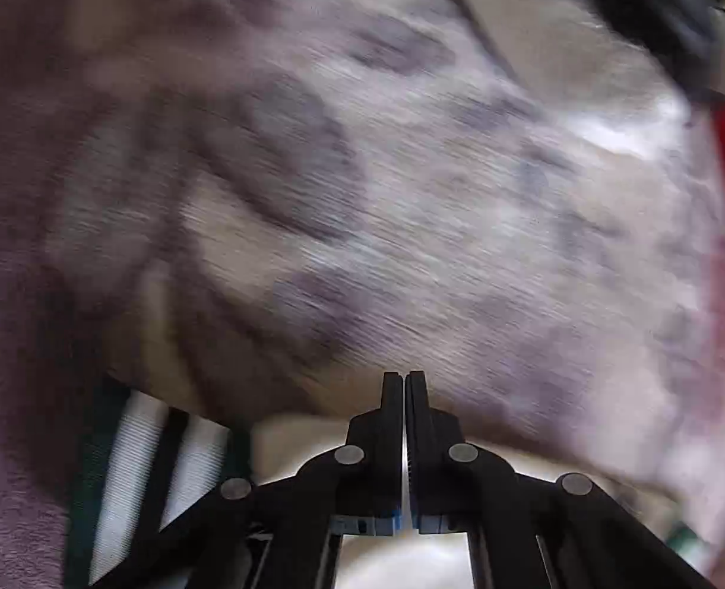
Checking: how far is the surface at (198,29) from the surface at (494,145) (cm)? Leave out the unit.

19.1

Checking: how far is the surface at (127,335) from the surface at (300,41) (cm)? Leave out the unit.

15.7

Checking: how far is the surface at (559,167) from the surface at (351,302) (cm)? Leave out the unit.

20.2

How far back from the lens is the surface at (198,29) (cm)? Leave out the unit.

12.7

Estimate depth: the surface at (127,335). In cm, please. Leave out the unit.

11.9

